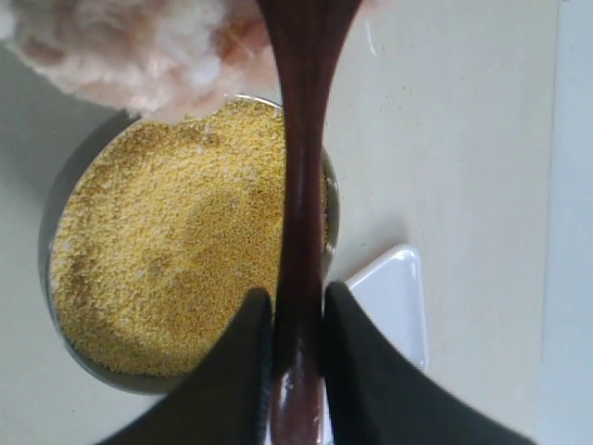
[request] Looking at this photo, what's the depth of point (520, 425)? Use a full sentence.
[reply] Point (520, 425) appears at a camera distance of 0.842 meters.
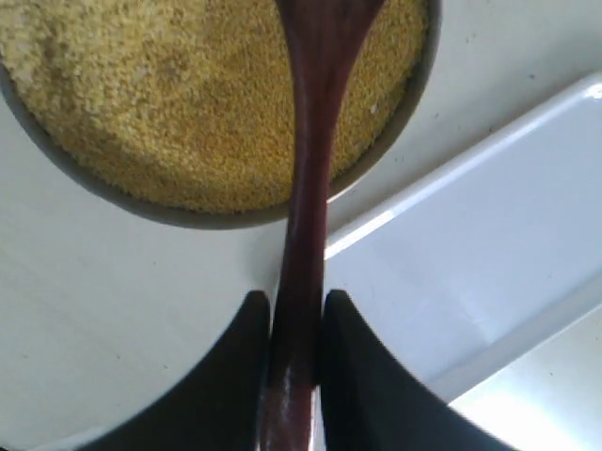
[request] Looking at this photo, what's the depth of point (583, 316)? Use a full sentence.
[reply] Point (583, 316) appears at a camera distance of 0.373 meters.
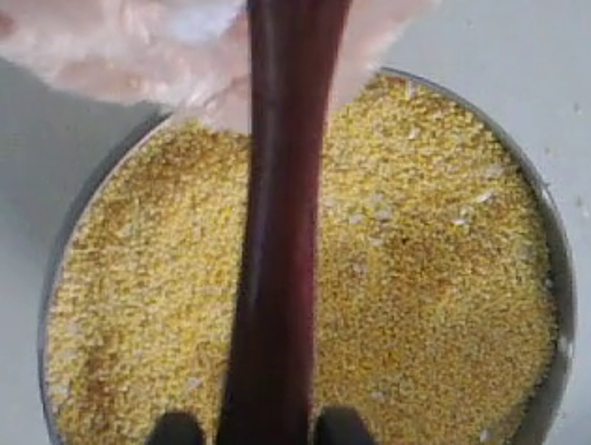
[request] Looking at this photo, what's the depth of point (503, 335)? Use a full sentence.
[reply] Point (503, 335) appears at a camera distance of 0.272 meters.
